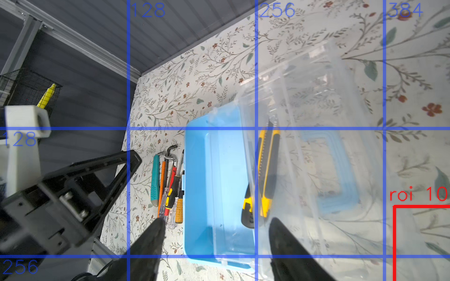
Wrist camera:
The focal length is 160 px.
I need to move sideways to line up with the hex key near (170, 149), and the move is 14.3 cm left.
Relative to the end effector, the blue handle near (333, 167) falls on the right.
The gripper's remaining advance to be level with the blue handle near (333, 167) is 14.3 cm.
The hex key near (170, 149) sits 51.1 cm from the camera.
